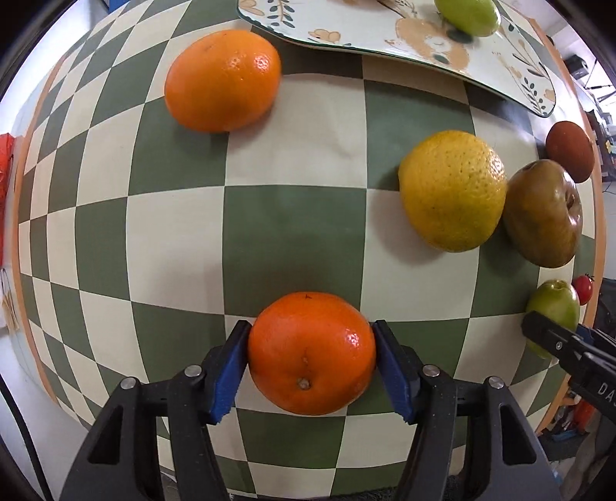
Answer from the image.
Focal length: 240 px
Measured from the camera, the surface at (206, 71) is 7 centimeters away.
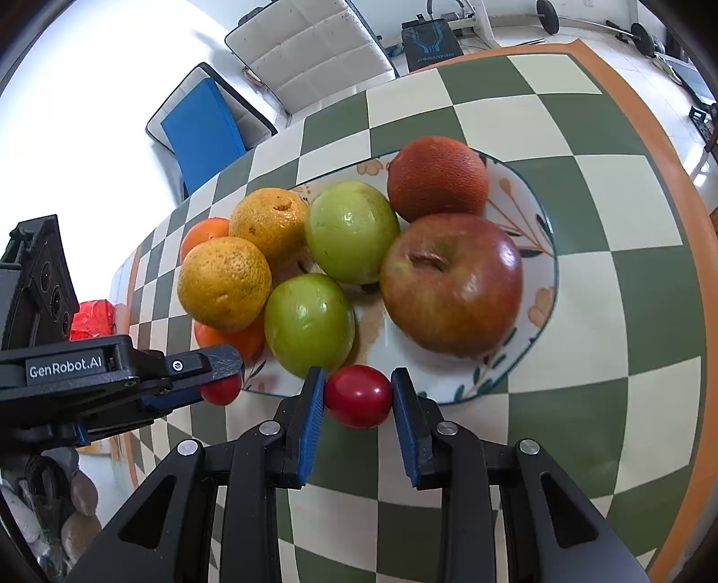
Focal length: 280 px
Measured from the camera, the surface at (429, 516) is 13 centimeters away.
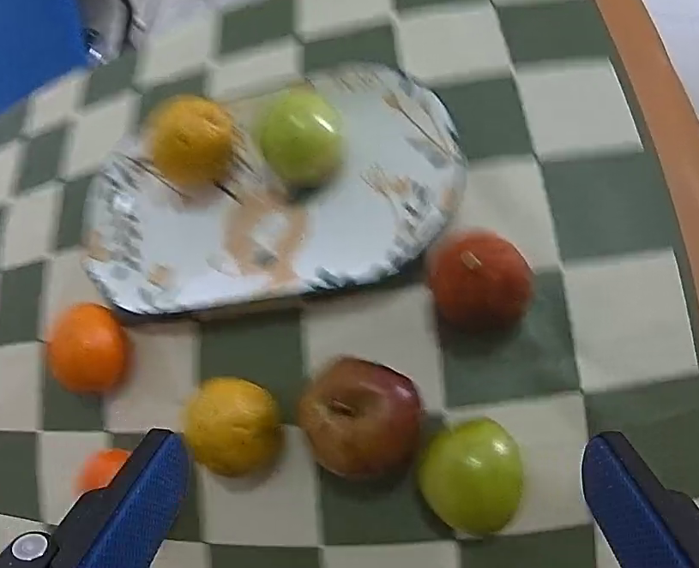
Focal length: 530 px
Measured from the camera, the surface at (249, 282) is 32 centimeters away.
